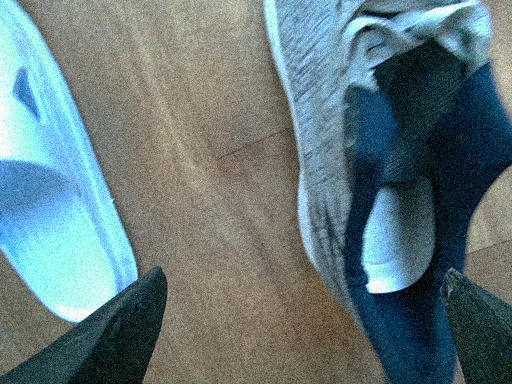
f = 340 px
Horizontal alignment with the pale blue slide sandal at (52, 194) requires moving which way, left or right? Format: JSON {"result": "left"}
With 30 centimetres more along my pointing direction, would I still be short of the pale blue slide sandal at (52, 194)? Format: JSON {"result": false}
